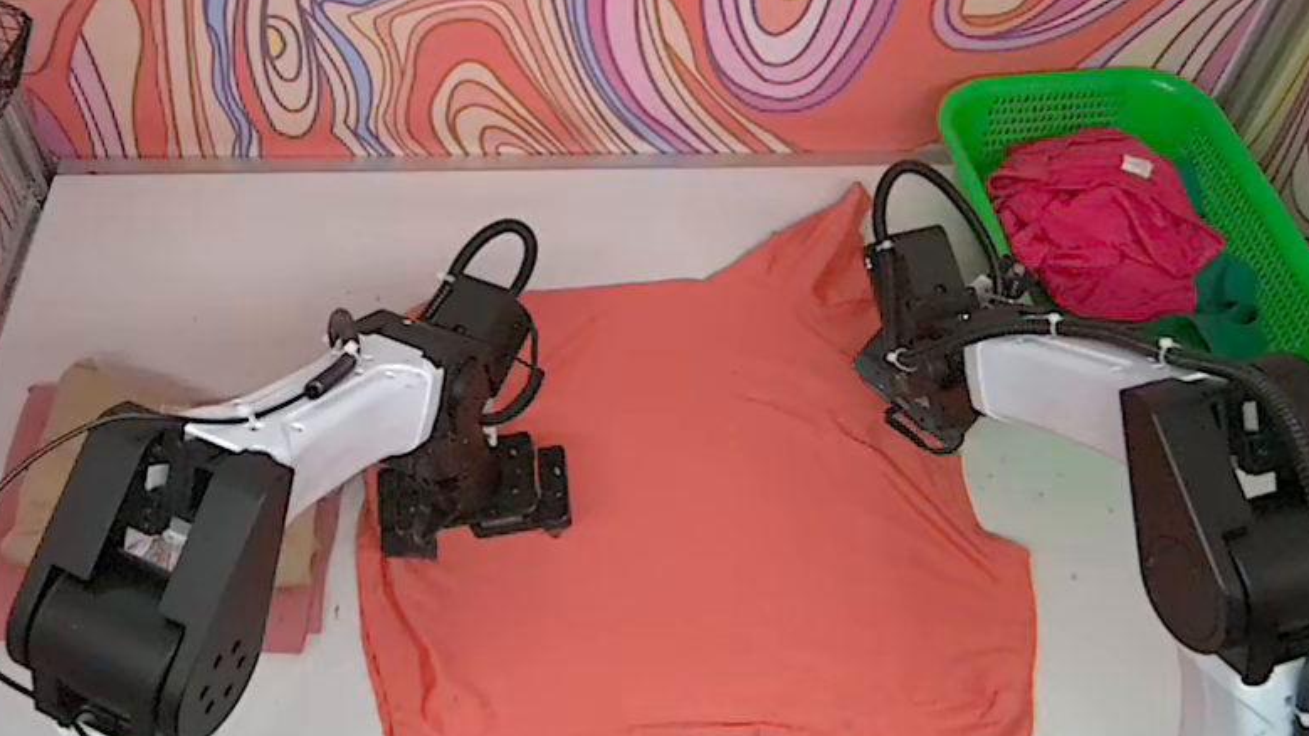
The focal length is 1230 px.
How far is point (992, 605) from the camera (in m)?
0.94
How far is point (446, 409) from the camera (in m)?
0.74
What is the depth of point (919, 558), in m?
0.95
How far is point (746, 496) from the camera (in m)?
0.99
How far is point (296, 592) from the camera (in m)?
0.92
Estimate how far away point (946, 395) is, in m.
0.81
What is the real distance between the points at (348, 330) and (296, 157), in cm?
58.2
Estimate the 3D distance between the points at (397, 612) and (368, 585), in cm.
3.3
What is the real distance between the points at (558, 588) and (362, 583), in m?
0.15
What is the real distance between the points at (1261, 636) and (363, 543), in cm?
62.2
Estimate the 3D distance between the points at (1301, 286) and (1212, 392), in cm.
53.7
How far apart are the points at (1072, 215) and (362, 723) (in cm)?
73.4
